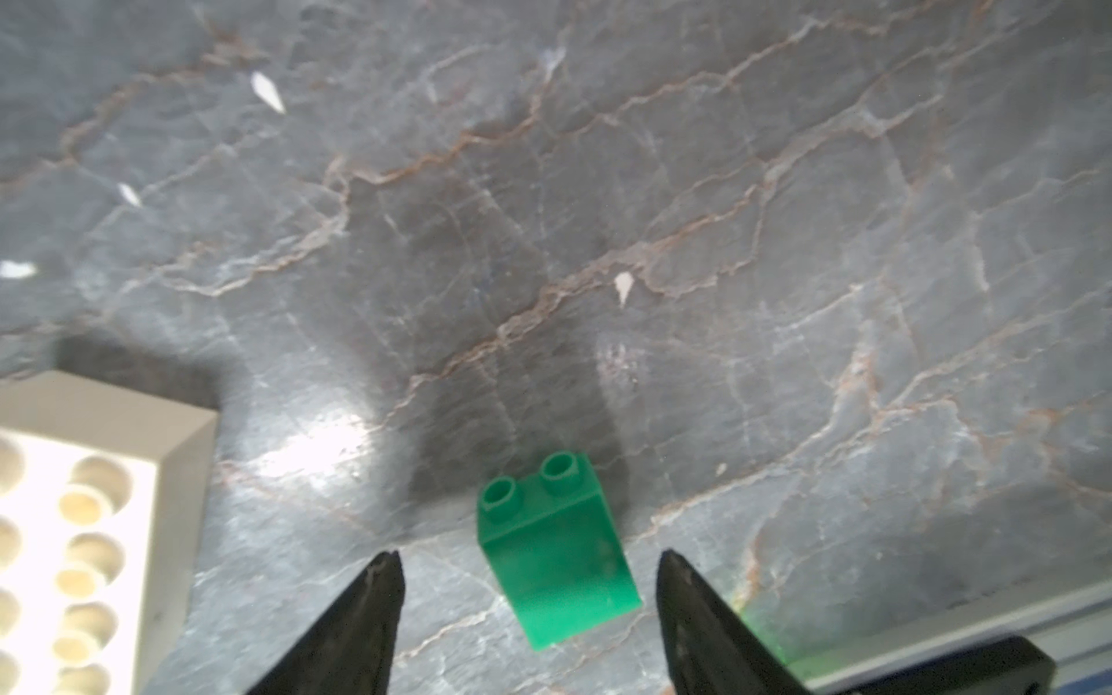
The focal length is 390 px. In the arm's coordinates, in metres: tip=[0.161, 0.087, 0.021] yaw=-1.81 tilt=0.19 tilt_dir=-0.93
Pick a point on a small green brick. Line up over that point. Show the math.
Small green brick: at (557, 548)
Where the gripper would land: (538, 569)
Offset right in the image ≈ 0.005 m
Offset up in the image ≈ 0.006 m
Image right, in the arm's axes = (cos(yaw), sin(yaw)) = (cos(-1.81), sin(-1.81)) = (-0.237, -0.972)
Image up, in the arm's axes = (-sin(yaw), cos(yaw)) = (0.972, -0.237)
Move = offset right · image right + offset up · image up = 0.005 · (-0.237, -0.972) + 0.006 · (0.972, -0.237) = (0.005, -0.006) m
Target = tip + move = (0.161, 0.087) + (0.005, -0.006) = (0.166, 0.081) m
Distance to move = √(0.005² + (-0.006)²) = 0.008 m
Lined up already (within 0.02 m)? 0.008 < 0.02, so yes
